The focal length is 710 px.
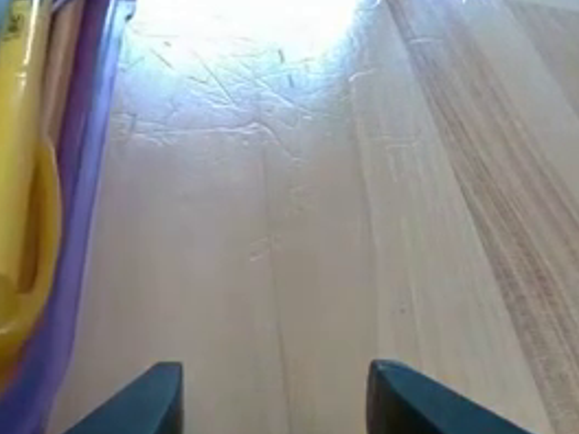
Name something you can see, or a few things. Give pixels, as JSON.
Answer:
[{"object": "yellow pencil", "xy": [5, 154]}]

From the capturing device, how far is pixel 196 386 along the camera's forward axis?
0.459 ft

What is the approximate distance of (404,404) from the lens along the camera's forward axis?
3.51 inches

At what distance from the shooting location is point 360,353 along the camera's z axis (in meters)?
0.16

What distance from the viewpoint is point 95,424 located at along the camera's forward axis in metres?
0.08
